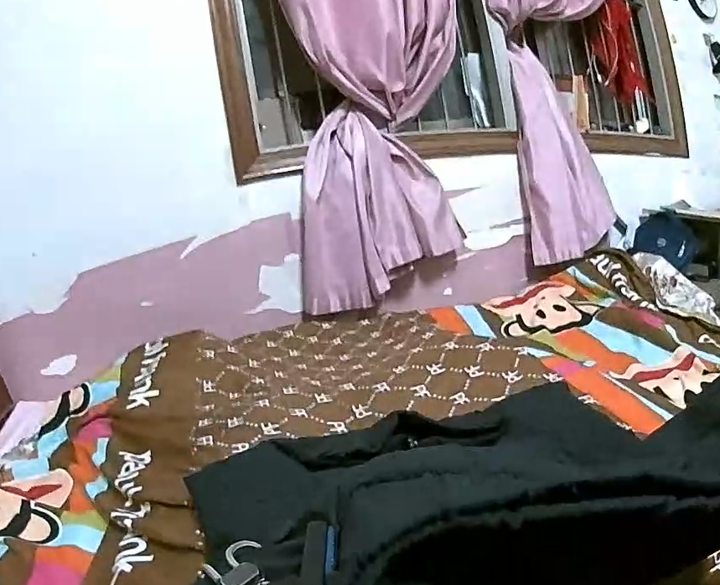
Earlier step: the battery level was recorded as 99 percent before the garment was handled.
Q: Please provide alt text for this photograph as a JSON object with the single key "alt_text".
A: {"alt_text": "A black garment lying on a brown patterned bedspread beneath a window with knotted pink curtains"}
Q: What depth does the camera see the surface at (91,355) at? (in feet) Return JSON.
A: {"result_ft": 5.0}
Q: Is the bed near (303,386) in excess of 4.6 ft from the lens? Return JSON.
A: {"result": false}
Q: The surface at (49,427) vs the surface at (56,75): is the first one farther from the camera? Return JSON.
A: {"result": false}
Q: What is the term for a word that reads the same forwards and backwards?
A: A palindrome
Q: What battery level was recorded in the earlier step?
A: The recorded battery level was 99 percent.
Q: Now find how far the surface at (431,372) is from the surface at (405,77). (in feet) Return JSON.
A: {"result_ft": 3.5}
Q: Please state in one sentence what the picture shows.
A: The picture shows a dark piece of clothing spread over a colorful patterned bed cover near a curtained window.
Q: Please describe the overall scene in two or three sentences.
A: The photograph shows a room in which a black garment lies on a brown bedspread with colorful cartoon designs. Behind it, knotted pink curtains hang at a wood-framed window with bars. The wall is white, with an uneven pinkish-purple area along its lower part.
